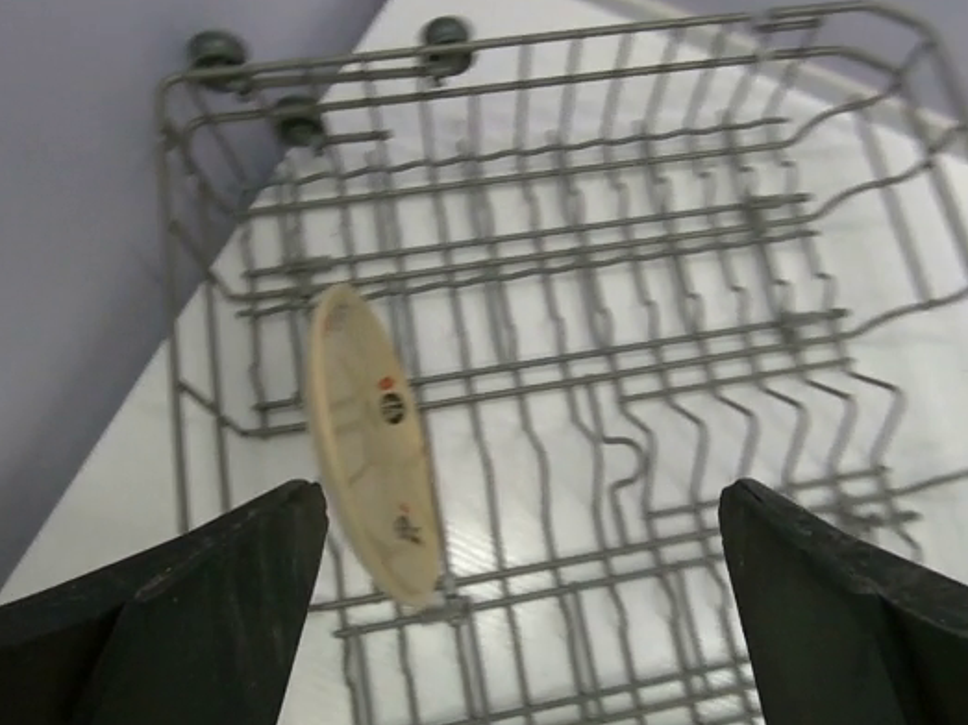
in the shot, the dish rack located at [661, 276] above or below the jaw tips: Above.
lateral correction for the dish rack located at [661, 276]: Right.
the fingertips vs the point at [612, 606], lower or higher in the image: Higher.
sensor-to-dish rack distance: 46 cm.
